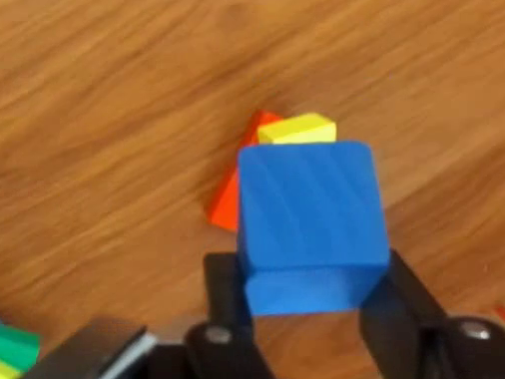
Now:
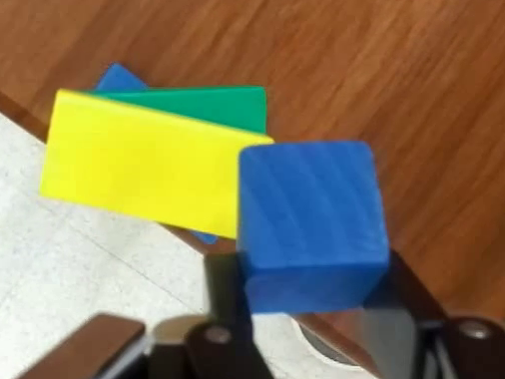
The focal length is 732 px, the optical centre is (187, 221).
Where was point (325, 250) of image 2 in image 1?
moved
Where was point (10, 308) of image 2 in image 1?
out of view
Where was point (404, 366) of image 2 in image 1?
on the gripper
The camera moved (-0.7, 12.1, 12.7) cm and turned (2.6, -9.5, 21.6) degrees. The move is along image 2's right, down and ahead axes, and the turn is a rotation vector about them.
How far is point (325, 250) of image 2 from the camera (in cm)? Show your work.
In image 1: it moved, so can't triangulate
Depth ~ 15.9 cm
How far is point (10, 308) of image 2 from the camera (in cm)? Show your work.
In image 1: out of view, so can't triangulate
Depth ~ 97.9 cm
